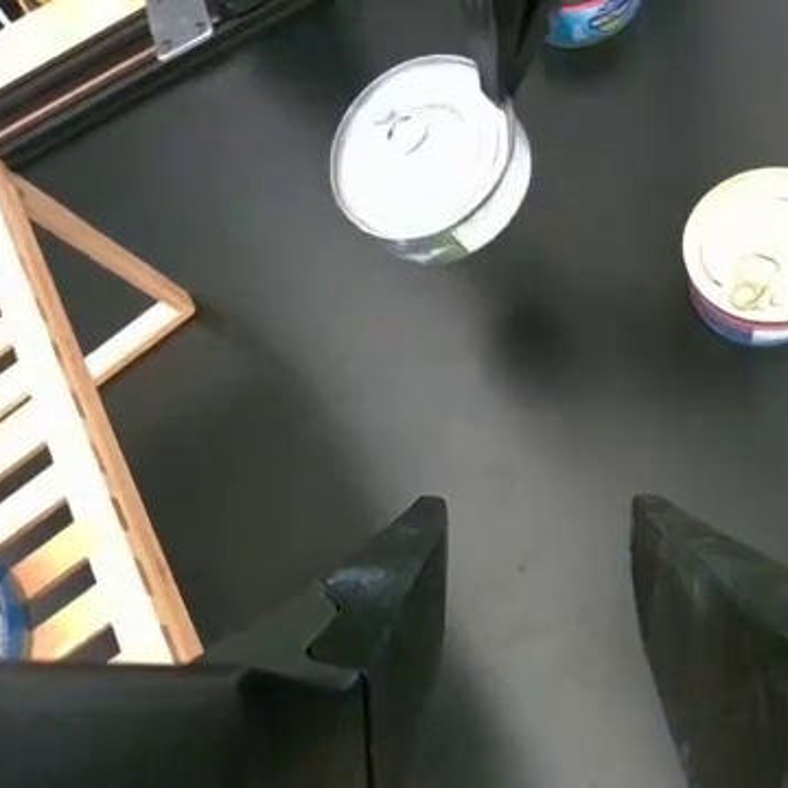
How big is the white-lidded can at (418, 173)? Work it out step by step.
Physical span ≈ 7.4 cm
Opposite edges: (363, 229), (489, 104)
Span in pixels = sqrt((489 - 363)^2 + (229 - 104)^2) = 177 px
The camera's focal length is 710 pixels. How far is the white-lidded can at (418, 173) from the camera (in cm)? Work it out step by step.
Distance = focal length * physical span / span in pixels = 710 * 7.4 / 177 = 29.7 cm
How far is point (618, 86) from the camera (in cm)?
45.2
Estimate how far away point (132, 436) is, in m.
0.475
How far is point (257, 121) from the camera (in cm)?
52.9
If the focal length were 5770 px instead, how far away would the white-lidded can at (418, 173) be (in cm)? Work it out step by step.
Distance = focal length * physical span / span in pixels = 5770 * 7.4 / 177 = 241.2 cm
